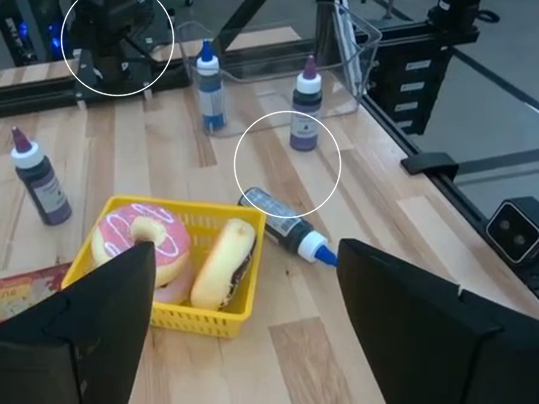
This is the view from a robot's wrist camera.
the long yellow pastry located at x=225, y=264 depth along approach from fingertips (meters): 0.166
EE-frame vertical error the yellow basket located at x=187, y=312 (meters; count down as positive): +0.133
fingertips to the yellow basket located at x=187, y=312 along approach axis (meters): 0.150
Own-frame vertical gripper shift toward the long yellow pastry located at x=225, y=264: down
